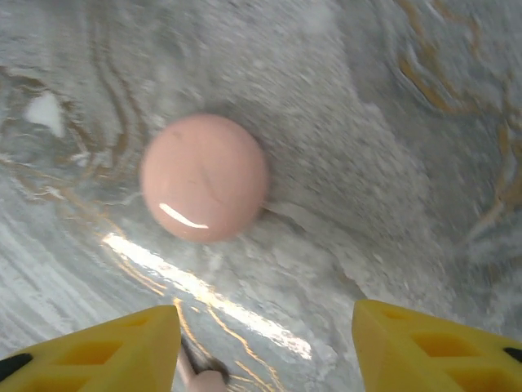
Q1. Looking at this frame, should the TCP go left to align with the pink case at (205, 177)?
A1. yes

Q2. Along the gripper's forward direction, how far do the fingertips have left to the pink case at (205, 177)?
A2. 3.5 centimetres

